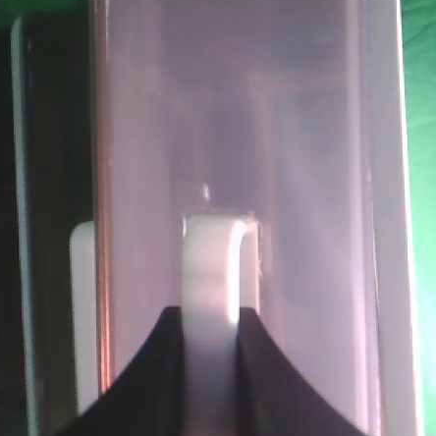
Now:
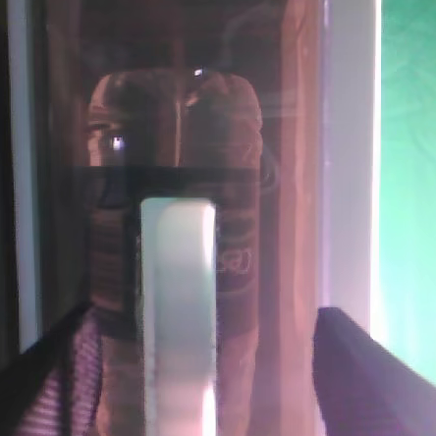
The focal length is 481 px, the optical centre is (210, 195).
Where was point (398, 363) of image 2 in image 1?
on the gripper
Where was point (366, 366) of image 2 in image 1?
on the gripper
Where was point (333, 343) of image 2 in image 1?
on the gripper
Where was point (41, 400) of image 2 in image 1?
on the gripper
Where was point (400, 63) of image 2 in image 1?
out of view
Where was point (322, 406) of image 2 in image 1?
on the gripper
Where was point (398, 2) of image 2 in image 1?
out of view
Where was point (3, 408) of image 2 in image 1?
on the gripper
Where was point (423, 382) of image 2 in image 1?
on the gripper
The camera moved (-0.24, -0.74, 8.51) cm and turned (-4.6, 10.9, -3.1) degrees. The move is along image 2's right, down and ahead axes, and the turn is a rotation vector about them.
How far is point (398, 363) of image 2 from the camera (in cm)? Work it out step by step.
Same point in image 1: it moves with the camera, so can't triangulate
Depth by eye ≈ 8.8 cm
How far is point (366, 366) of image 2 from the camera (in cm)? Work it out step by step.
Same point in image 1: it moves with the camera, so can't triangulate
Depth by eye ≈ 8.9 cm
